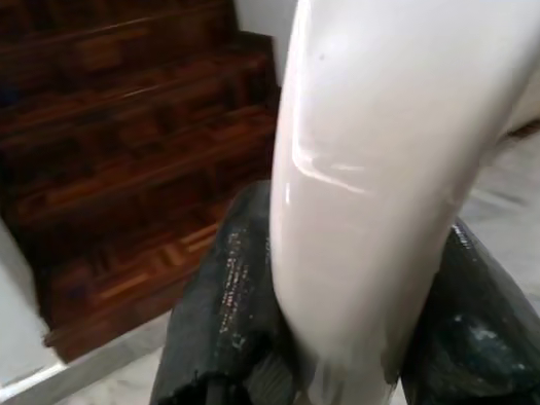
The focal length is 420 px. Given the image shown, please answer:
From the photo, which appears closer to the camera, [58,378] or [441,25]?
[441,25]

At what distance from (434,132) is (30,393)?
109.5 cm

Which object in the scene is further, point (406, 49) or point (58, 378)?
point (58, 378)

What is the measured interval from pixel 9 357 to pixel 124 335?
0.23m

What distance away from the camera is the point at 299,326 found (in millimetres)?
62

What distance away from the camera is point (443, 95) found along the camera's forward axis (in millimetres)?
66

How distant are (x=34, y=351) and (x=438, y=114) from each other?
41.00 inches

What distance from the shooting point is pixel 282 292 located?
6.2 centimetres

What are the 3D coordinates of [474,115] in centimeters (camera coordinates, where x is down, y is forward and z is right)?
(-1.4, 6.6, 3.3)

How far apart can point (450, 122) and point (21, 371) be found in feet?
3.53

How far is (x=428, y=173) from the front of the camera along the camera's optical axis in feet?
0.24

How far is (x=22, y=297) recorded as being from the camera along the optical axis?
34.10 inches

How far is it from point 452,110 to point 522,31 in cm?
1.4

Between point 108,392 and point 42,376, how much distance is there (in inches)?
5.72

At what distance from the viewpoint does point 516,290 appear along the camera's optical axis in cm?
7.7

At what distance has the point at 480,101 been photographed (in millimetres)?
65

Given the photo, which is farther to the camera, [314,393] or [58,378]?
[58,378]

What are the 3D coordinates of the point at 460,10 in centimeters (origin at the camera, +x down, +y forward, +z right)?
(-2.9, 6.2, 2.8)

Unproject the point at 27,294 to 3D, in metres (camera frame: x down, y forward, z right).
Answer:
(0.196, 0.901, -0.515)

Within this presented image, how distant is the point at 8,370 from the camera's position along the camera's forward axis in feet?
2.93

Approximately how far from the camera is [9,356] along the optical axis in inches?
34.70
